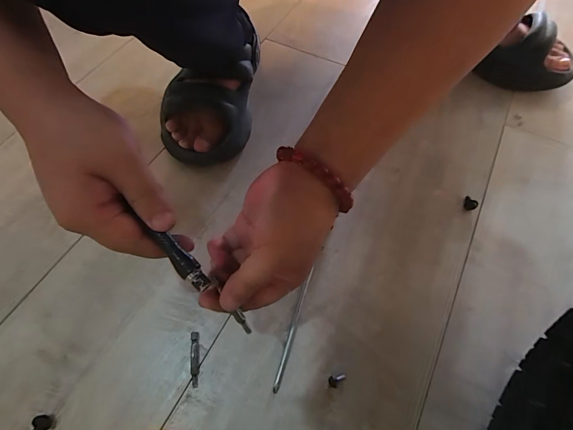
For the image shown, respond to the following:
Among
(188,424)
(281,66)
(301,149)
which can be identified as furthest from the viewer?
(281,66)

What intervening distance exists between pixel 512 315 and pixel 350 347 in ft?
0.560

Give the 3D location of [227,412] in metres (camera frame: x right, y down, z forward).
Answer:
(-0.054, 0.179, 0.294)

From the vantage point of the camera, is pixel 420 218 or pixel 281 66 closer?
pixel 420 218

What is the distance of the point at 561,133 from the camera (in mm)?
455

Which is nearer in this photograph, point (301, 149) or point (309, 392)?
point (301, 149)

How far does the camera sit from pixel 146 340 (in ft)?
1.063

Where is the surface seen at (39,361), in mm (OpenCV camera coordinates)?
(-239, 142, 313)

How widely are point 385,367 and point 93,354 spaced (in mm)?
285

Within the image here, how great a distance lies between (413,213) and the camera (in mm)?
384

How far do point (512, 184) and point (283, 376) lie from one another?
36.4 cm

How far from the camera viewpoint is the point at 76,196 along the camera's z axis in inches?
7.57

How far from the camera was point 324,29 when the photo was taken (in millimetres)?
595

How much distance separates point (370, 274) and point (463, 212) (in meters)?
0.145

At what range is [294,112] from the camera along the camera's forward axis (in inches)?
19.38

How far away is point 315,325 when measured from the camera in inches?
12.95

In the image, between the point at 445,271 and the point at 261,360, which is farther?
the point at 445,271

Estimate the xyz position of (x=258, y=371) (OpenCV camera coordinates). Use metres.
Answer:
(-0.026, 0.150, 0.309)

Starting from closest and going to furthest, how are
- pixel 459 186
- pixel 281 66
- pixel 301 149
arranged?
1. pixel 301 149
2. pixel 459 186
3. pixel 281 66

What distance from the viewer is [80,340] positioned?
0.323 metres

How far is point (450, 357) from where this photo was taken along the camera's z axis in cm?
31.3

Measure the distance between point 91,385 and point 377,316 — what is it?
284 millimetres

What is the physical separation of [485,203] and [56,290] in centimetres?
50.6
